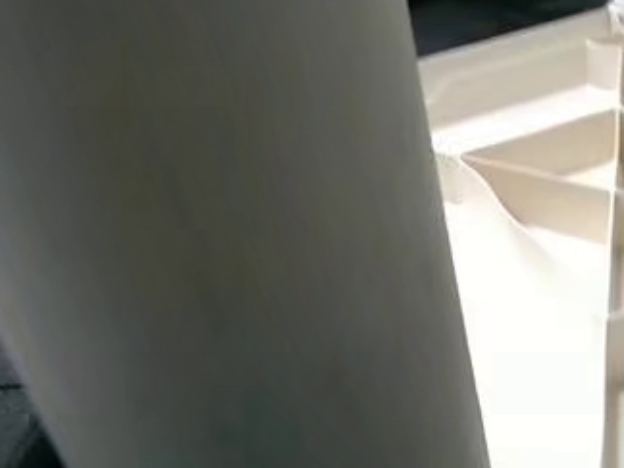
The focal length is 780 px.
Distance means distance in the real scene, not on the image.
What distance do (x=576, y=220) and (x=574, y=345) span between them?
0.085 m

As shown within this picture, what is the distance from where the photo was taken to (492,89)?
508 mm

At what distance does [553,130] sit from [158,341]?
38.2 centimetres

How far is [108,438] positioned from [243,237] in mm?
21

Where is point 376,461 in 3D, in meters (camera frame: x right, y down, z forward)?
(0.005, 0.019, 0.065)

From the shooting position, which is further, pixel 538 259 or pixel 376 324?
pixel 538 259

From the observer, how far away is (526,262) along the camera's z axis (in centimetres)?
33.1

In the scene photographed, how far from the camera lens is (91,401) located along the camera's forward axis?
6.4 cm

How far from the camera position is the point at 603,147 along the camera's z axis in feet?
1.345

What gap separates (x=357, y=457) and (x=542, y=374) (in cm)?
22.9

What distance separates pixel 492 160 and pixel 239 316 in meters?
0.353

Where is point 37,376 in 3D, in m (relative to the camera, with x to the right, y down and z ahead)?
(-0.022, 0.012, 0.066)

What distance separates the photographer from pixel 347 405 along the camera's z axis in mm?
61

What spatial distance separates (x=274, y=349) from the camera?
59 mm

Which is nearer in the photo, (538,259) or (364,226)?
(364,226)

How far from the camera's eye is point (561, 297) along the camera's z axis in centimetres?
30.8

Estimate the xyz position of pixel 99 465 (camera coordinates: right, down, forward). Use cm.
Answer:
(-1.7, 1.9, 6.7)

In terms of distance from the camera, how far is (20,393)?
2.89 inches

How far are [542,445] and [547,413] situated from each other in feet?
0.047

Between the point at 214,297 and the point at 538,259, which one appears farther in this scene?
the point at 538,259

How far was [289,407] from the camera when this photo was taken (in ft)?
0.199
